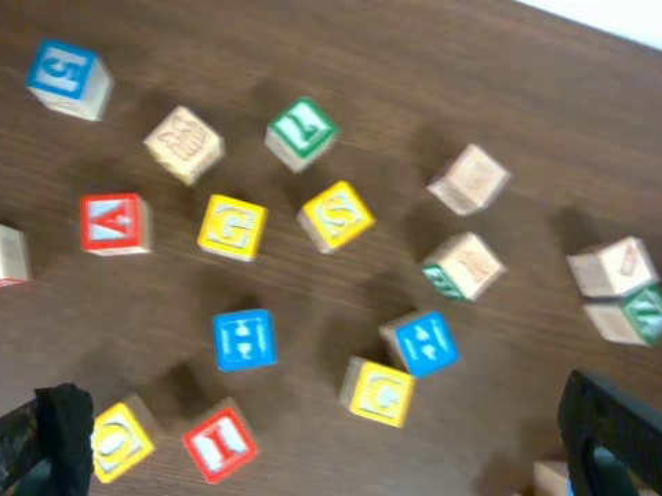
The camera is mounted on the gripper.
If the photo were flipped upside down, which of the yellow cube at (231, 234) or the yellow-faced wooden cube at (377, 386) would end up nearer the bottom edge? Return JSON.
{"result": "the yellow cube"}
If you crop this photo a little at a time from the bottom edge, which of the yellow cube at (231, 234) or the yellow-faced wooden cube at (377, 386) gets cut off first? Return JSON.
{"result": "the yellow-faced wooden cube"}
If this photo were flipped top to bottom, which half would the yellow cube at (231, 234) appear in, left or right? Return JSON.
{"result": "left"}
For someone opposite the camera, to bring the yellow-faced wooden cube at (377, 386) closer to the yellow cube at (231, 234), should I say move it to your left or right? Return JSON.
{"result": "right"}
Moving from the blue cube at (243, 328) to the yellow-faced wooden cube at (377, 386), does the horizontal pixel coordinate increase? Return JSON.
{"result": "yes"}
